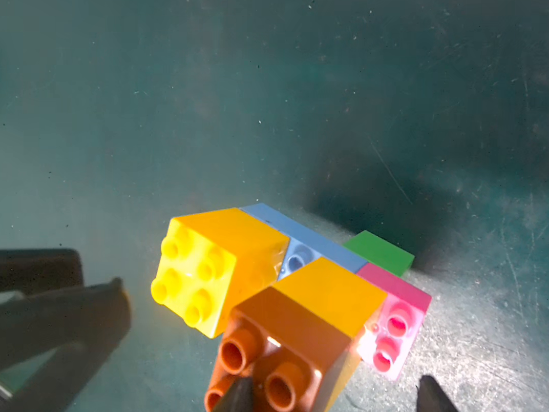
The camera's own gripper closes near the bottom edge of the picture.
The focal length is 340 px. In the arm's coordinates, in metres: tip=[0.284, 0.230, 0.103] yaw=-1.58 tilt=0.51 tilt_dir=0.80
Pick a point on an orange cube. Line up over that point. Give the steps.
Orange cube: at (295, 327)
Where the gripper would land: (325, 400)
Offset right in the picture ≈ -0.006 m
Offset up in the picture ≈ 0.021 m
Picture right, in the arm's axes = (cos(yaw), sin(yaw)) = (cos(-1.58), sin(-1.58)) = (-0.009, -1.000)
Picture up, in the arm's axes = (-sin(yaw), cos(yaw)) = (1.000, -0.009)
Move = offset right × picture right + offset up × picture up = -0.006 × (-0.009, -1.000) + 0.021 × (1.000, -0.009) = (0.021, 0.006) m
New position = tip + move = (0.284, 0.230) + (0.021, 0.006) = (0.305, 0.236) m
Length of the move = √(0.021² + 0.006²) = 0.022 m
Lined up before the move (within 0.02 m)? 0.022 ≥ 0.02, so no
